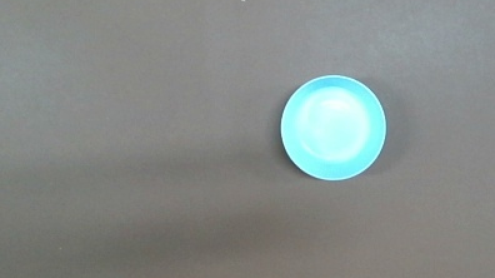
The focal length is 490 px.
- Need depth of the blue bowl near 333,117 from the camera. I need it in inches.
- It's about 23.3 in away.
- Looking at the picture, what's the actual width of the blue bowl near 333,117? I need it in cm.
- 12.4 cm wide.
